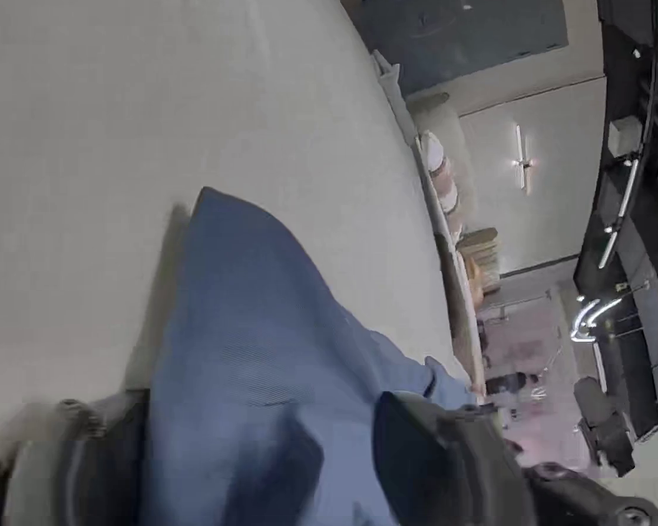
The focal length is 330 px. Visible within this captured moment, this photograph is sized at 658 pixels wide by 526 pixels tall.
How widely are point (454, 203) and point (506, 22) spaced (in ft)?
6.165

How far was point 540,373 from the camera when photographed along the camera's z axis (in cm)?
520.9

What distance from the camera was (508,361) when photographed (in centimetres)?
570.8

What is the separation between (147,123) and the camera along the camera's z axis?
0.119 meters

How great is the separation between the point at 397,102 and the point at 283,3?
85.2 centimetres

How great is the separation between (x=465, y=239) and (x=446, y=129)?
2.129 m

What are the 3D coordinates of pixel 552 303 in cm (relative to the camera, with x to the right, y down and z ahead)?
(415.6, 75.2, 535.3)

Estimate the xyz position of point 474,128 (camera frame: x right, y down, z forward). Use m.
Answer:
(1.559, -1.373, 3.143)

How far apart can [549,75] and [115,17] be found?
12.456 ft

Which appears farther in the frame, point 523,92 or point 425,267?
point 523,92

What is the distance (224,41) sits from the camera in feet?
0.622

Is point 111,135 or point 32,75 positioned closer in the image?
point 32,75

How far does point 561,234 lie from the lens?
15.098 feet

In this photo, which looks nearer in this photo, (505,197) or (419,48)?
(419,48)

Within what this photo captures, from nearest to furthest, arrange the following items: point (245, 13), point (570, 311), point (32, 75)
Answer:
point (32, 75) → point (245, 13) → point (570, 311)

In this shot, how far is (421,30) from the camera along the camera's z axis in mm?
2355

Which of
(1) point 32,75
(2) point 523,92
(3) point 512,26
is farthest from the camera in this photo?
(2) point 523,92

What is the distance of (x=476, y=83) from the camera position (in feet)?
9.034

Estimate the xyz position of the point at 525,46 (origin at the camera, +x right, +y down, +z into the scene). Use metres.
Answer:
(1.895, -1.931, 2.347)

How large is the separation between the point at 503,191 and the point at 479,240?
2.956 feet

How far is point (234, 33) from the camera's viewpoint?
0.205 metres

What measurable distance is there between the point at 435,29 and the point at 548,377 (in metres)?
5.746

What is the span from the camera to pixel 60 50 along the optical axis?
0.080m
